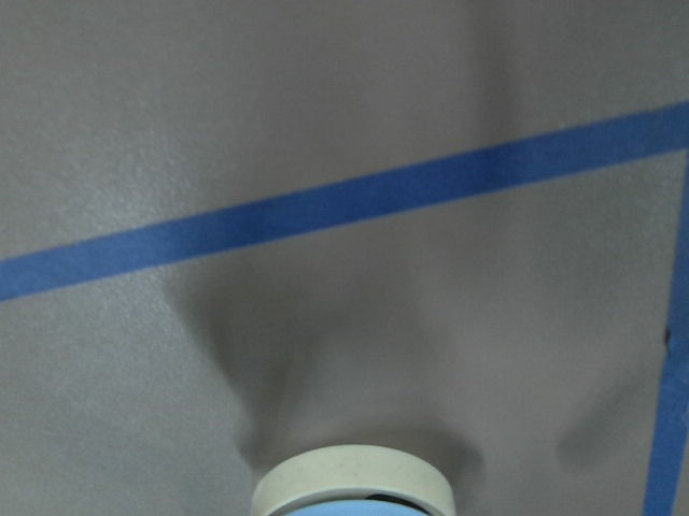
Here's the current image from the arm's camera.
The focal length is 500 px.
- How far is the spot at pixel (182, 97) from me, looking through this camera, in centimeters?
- 11.0 cm
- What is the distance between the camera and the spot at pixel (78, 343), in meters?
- 0.146 m
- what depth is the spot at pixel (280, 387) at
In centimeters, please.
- 15.5 cm
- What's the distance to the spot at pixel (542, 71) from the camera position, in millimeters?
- 108 mm
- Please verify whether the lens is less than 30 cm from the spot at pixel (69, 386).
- yes
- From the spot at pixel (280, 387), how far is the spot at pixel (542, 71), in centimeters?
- 11.2 cm
